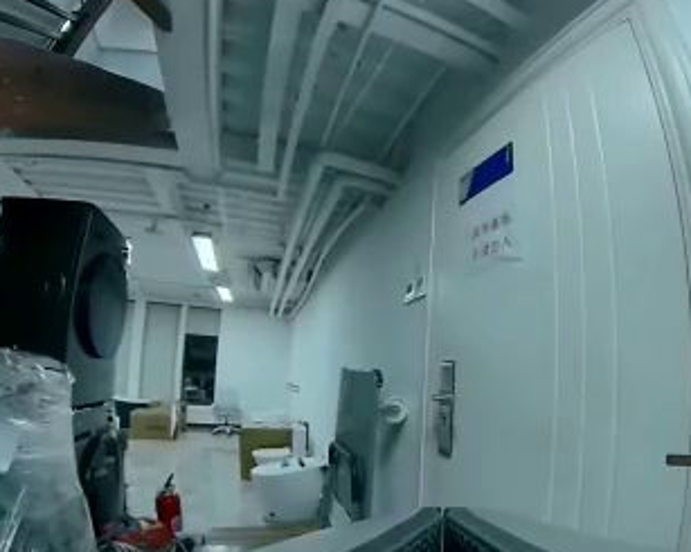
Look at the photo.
Between the handle located at (442, 406) and the spot at (205, 280), the one more in the foreground is the handle located at (442, 406).
In the real scene, the handle located at (442, 406) and the spot at (205, 280) are separated by 371.4 centimeters, point to point.
The camera's distance to the spot at (478, 526) comes out to 7.3 centimeters.
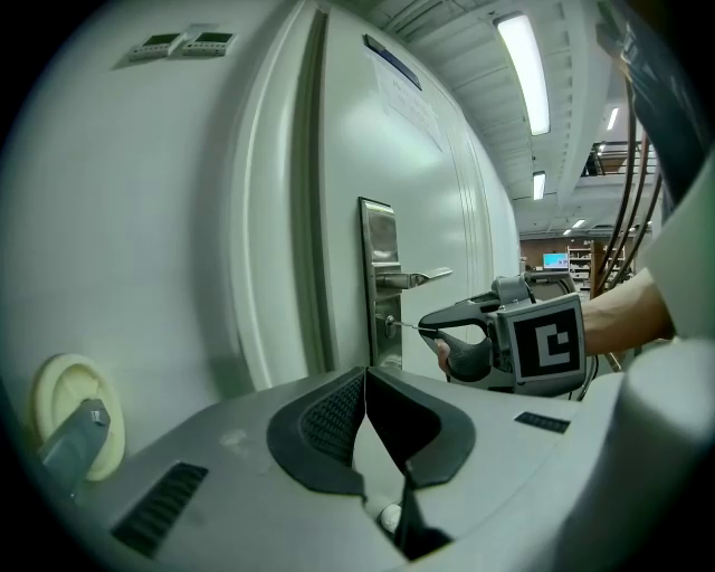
Between the spot at (480, 323) and the key located at (403, 324), the one more in the foreground is the spot at (480, 323).
In the real scene, the lock located at (380, 241) and the key located at (403, 324) are separated by 15.4 centimeters, point to point.
The camera's distance to the lock located at (380, 241) comes out to 24.7 centimeters.
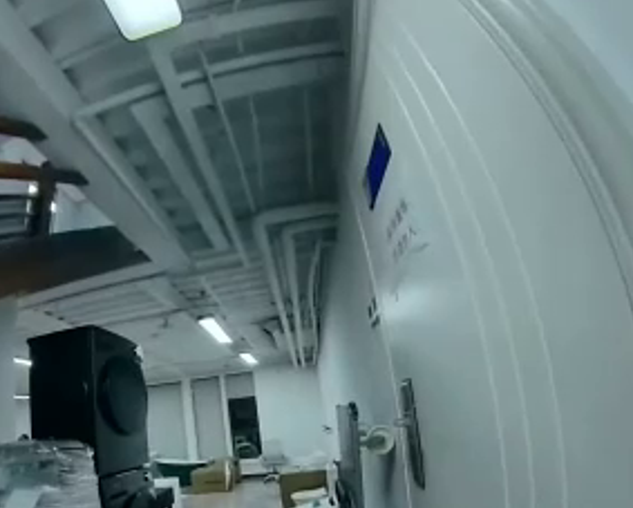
Between the spot at (423, 200) and the spot at (135, 370), the one more in the foreground is the spot at (423, 200).
In the real scene, the spot at (285, 168) and the spot at (135, 370) are separated by 151.4 centimeters, point to point.
The camera's distance to the spot at (269, 314) comes out to 372.4 centimeters.
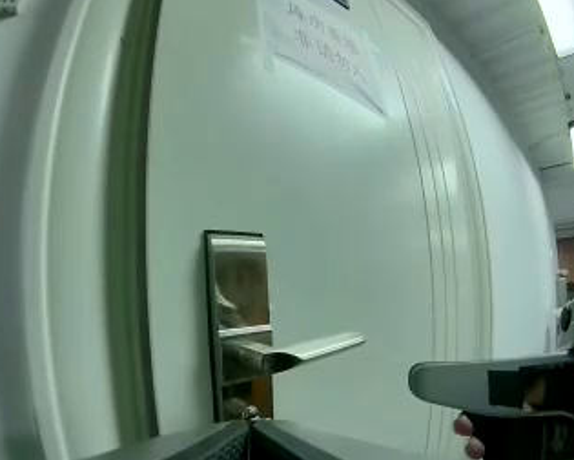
Between the steel lock plate located at (234, 302) and the spot at (296, 203), the one more in the foreground is the steel lock plate located at (234, 302).
In the real scene, the spot at (296, 203) and the steel lock plate located at (234, 302) are separated by 15.2 centimeters, point to point.
The camera's distance to the lever handle located at (305, 353) comes out to 22.9 centimeters.
